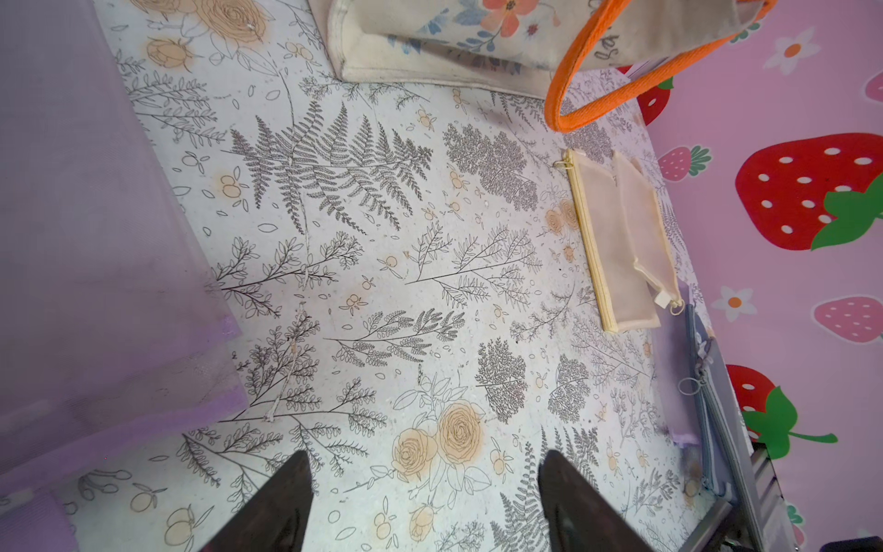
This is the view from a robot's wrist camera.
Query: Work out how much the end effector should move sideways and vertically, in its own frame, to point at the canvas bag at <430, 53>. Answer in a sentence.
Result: The sideways and vertical offset from the gripper's axis to the canvas bag at <430, 53> is 0.001 m left and 0.142 m up.
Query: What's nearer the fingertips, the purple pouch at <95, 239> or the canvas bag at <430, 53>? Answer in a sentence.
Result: That's the purple pouch.
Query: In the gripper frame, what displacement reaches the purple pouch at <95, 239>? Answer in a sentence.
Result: You'd move 0.160 m left, 0.041 m up and 0.078 m forward.
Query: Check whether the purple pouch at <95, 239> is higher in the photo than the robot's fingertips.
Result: Yes.
